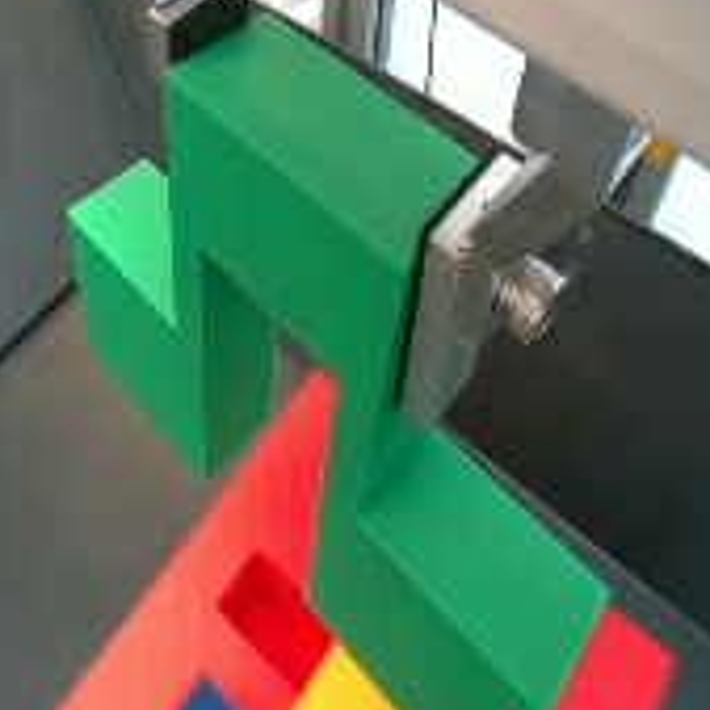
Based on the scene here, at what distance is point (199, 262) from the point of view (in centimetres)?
15.5

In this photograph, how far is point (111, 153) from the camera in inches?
20.98

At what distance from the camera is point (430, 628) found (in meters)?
0.149

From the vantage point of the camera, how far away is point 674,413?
0.375 m

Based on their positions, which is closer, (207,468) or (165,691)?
(207,468)

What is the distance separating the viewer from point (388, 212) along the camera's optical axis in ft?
0.397

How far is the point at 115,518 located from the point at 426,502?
31.2 cm

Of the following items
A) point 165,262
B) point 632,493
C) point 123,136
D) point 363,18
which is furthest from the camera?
point 363,18

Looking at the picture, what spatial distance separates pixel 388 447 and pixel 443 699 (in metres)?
0.049

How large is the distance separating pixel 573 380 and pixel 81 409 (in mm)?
328

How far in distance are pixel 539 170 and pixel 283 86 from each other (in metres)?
0.059

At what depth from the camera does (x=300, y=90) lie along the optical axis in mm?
139

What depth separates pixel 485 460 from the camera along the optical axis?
461 mm

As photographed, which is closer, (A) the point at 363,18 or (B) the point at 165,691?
(B) the point at 165,691

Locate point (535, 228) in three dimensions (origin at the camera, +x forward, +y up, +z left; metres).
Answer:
(0.107, 0.015, -0.028)

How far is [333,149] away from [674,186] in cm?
56.6

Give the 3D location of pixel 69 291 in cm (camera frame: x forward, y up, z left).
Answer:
(50.4, 3.8, 22.8)

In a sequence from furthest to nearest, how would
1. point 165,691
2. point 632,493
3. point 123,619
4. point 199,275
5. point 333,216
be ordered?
point 632,493 > point 123,619 > point 165,691 > point 199,275 > point 333,216

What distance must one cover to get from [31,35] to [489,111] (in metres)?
0.400

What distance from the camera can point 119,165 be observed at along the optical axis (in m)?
0.536

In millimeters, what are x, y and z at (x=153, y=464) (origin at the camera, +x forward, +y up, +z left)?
(435, -56, 138)

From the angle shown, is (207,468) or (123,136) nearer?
(207,468)

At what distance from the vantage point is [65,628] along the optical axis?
0.374 metres
